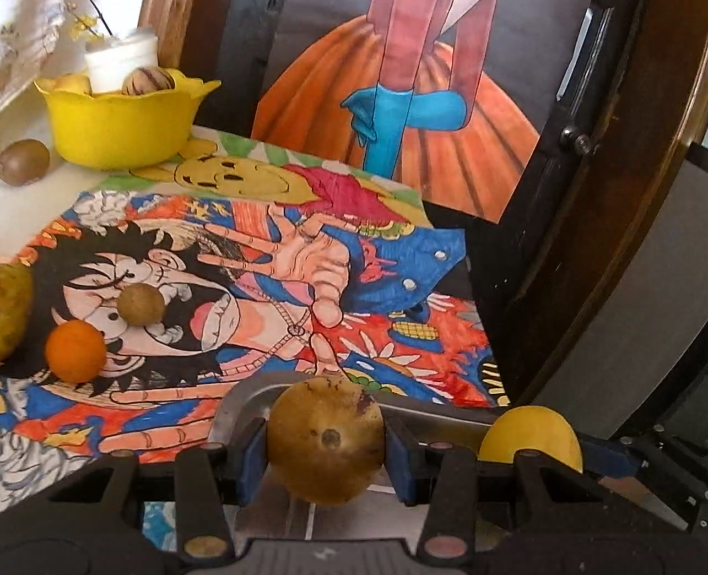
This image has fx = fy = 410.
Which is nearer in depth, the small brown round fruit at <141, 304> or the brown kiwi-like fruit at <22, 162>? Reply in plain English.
Depth-wise, of the small brown round fruit at <141, 304> and the brown kiwi-like fruit at <22, 162>, the nearer is the small brown round fruit.
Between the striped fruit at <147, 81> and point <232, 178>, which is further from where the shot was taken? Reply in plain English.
Out of point <232, 178> and the striped fruit at <147, 81>, the one further from the camera is point <232, 178>.
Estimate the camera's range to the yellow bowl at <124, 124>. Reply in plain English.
Measured from the camera, the yellow bowl at <124, 124> is 13.1 inches away.
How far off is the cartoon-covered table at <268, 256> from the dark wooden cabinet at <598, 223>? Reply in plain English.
A straight line from the dark wooden cabinet at <598, 223> to the cartoon-covered table at <268, 256> would be 29.3 inches long.
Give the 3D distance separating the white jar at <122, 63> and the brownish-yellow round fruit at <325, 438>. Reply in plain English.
The Euclidean distance from the white jar at <122, 63> to the brownish-yellow round fruit at <325, 438> measures 15.8 inches.
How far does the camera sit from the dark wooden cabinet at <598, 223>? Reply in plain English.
The distance from the camera to the dark wooden cabinet at <598, 223> is 29.7 inches.
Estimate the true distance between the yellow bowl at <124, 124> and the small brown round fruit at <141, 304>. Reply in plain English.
A string stretched from the yellow bowl at <124, 124> to the small brown round fruit at <141, 304> would measure 9.2 inches.
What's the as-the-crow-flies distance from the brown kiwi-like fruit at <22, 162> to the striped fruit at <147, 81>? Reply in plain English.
The vector from the brown kiwi-like fruit at <22, 162> to the striped fruit at <147, 81> has a length of 6.1 inches.
